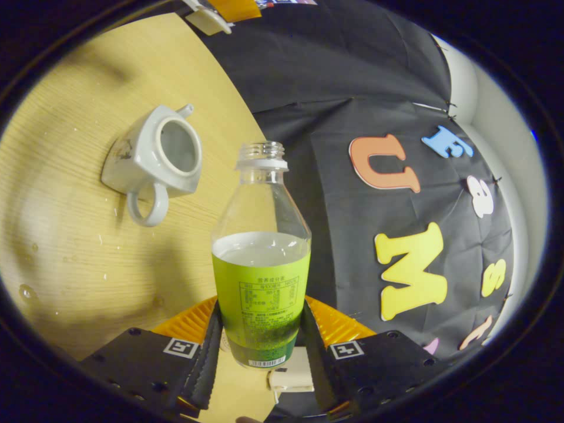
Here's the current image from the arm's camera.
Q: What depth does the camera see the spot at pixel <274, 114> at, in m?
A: 0.698 m
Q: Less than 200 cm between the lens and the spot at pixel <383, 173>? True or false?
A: true
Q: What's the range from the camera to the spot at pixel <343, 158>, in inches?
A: 27.0 in
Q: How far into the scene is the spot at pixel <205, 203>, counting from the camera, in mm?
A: 252 mm
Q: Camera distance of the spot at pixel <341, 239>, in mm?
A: 637 mm
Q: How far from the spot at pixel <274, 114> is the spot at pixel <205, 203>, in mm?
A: 630 mm
